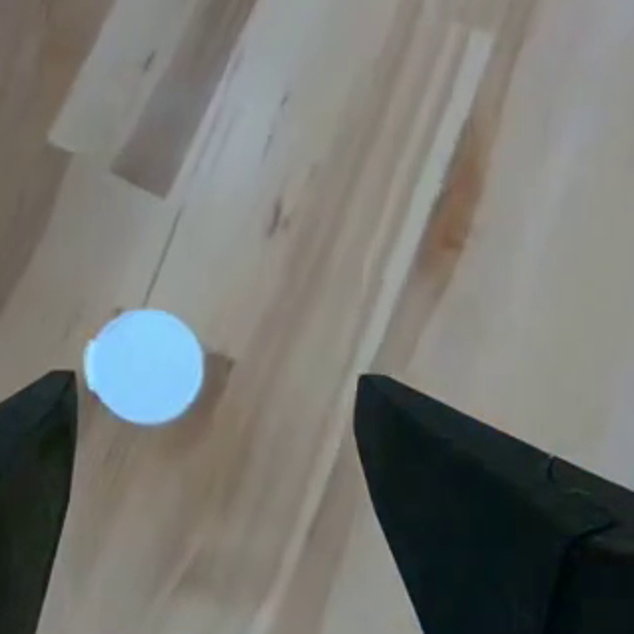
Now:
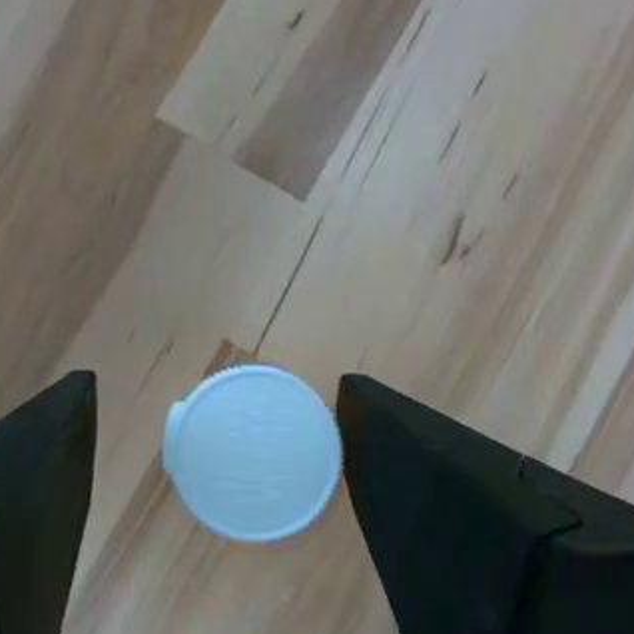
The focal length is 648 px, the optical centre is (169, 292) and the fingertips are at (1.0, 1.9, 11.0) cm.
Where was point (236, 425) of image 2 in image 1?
[139, 349]
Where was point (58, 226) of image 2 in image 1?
out of view
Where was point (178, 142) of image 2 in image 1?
[66, 159]
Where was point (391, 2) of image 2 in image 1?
[217, 45]
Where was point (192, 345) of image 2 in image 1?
[95, 314]
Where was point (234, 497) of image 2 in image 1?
[136, 399]
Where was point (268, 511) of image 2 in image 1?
[160, 406]
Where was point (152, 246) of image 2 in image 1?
[54, 242]
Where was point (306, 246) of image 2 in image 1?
[170, 232]
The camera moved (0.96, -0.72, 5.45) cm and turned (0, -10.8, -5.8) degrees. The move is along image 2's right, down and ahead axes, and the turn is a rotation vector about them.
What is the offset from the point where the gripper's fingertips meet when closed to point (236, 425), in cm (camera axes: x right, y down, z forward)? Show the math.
Match in image 1: (139, 349)
Lens distortion: small
Without the rotation = (139, 349) rotated by (0, 10.8, 5.8) degrees = (256, 352)
Parallax in y = 352 − 425 = -73 px
Pixels from centre = 352 − 292 = 60 px
Depth = (focal length × move down − pixels from centre × move ahead) ÷ parallax = (648 × (-0.72) − 60 × 5.45) ÷ (-73) = (-466.56 − 327) ÷ (-73) = -793.56 ÷ (-73) = 10.9 cm
Right of the camera = (x − centre x) × depth ÷ focal length = (236 − 169) × 10.9 ÷ 648 = 1.1 cm
Down from the camera = (y − centre y) × depth ÷ focal length = (425 − 292) × 10.9 ÷ 648 = 2.2 cm
From the fingertips = (right, down, depth) − fingertips = (1.1, 2.2, 10.9) − (1.0, 1.9, 11.0) = (0.1, 0.3, -0.1) cm
If I closed now, would that point be between the fingertips? yes
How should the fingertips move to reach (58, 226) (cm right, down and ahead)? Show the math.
Match in image 1: out of view, so can't triangulate
Depth ≈ 18.0 cm
Right of the camera = (x − centre x) × depth ÷ focal length = (58 − 169) × 18.0 ÷ 648 = -3.1 cm
Down from the camera = (y − centre y) × depth ÷ focal length = (226 − 292) × 18.0 ÷ 648 = -1.8 cm
From the fingertips = (right, down, depth) − fingertips = (-3.1, -1.8, 18.0) − (1.0, 1.9, 11.0) = (-4.1, -3.7, 7.0) cm
If I closed now, would that point be between the fingertips? no
